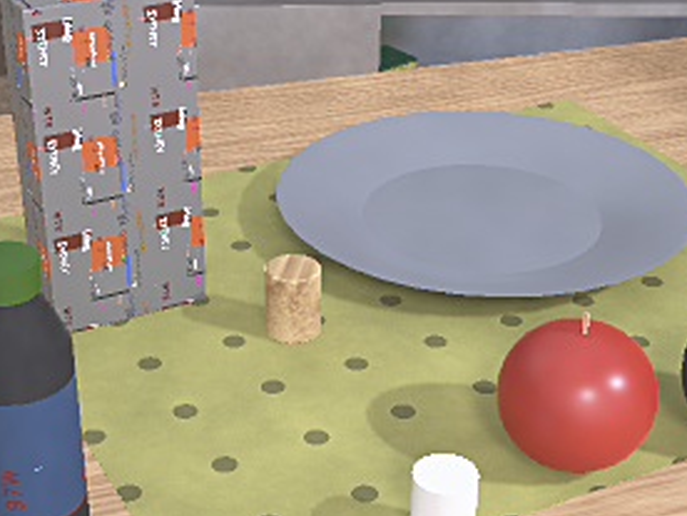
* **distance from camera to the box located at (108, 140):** 70 cm
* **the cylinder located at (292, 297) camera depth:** 72 cm
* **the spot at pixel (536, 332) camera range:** 63 cm
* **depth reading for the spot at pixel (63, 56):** 67 cm
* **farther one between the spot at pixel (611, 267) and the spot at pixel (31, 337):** the spot at pixel (611, 267)
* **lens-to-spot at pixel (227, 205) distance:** 87 cm
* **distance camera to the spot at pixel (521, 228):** 85 cm
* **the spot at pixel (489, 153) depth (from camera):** 93 cm
